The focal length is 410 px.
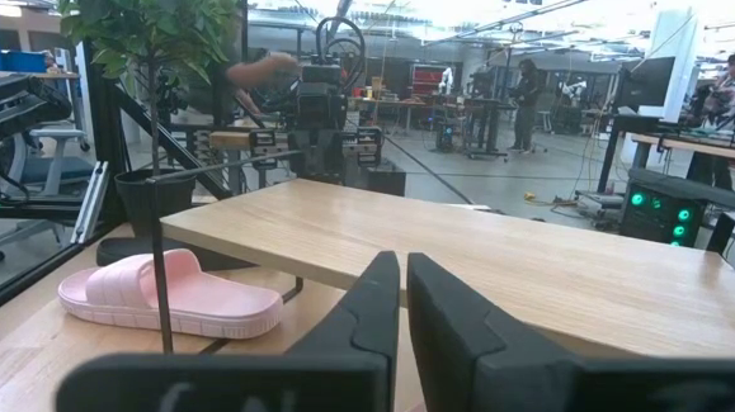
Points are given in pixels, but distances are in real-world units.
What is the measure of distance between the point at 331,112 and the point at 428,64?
4.086 meters

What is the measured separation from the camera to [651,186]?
3202mm

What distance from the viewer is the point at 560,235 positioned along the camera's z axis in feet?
1.163

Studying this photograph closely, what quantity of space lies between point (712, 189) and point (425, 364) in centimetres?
390.0

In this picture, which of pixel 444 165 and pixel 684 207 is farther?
pixel 444 165

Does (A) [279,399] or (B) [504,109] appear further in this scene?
(B) [504,109]

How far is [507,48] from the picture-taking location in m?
4.318

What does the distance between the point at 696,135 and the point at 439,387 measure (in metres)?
3.861

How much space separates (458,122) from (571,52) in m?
1.295

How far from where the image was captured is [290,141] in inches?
22.22

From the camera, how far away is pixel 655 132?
3406mm

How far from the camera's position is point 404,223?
353 millimetres

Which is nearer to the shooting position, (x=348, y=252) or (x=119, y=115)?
(x=348, y=252)

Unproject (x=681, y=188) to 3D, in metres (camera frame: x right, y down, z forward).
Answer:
(2.345, -0.132, 3.111)

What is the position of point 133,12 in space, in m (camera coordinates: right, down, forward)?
(-0.303, -0.252, 0.534)

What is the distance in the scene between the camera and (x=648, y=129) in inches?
136.63

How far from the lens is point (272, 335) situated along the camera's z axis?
0.431 m
